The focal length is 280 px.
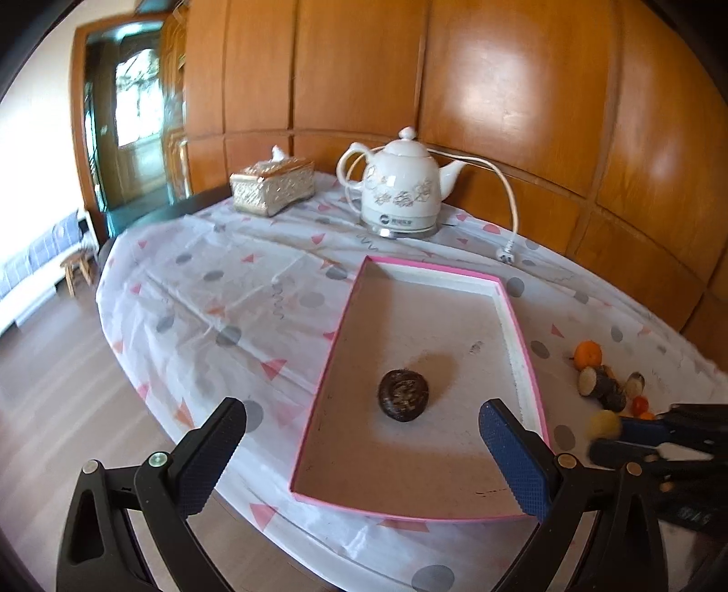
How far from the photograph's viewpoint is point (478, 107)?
397 mm

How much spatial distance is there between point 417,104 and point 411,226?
11.49 inches

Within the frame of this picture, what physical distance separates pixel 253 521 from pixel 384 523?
0.106 metres

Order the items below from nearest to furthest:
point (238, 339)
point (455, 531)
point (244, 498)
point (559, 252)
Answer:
point (455, 531)
point (244, 498)
point (238, 339)
point (559, 252)

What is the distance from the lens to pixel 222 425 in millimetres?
86

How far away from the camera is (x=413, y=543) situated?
0.147 metres

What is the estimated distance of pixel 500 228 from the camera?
0.494m

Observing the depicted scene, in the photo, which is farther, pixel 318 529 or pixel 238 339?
pixel 238 339

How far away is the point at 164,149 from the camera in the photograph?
1.718 metres

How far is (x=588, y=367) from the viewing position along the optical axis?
243 millimetres

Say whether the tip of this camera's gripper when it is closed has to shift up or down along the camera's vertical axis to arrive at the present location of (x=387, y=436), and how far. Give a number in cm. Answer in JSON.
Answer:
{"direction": "down", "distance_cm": 6.0}

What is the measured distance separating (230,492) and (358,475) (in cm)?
11.3

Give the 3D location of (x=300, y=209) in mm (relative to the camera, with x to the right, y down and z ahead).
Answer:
(-133, -234, 568)

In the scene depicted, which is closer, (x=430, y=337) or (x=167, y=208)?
(x=430, y=337)

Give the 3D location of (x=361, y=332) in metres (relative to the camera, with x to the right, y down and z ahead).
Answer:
(-0.001, 0.016, 0.296)

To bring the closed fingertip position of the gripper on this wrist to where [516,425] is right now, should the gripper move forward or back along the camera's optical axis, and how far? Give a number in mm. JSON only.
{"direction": "back", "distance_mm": 48}

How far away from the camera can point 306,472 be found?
0.581ft

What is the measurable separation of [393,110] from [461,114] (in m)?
0.154

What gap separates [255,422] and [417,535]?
0.157 metres

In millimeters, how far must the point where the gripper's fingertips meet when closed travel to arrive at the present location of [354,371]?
127

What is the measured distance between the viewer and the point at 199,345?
266mm

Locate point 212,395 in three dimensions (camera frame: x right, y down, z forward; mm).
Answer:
(-138, 72, 226)

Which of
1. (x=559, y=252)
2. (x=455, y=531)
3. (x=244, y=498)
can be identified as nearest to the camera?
(x=455, y=531)

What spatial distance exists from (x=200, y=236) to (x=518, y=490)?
0.588 metres

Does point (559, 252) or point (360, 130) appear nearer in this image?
point (559, 252)

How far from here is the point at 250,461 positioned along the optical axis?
0.192 m

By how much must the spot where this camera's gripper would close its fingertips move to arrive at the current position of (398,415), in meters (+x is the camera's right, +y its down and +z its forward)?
(0.028, 0.041, 0.076)
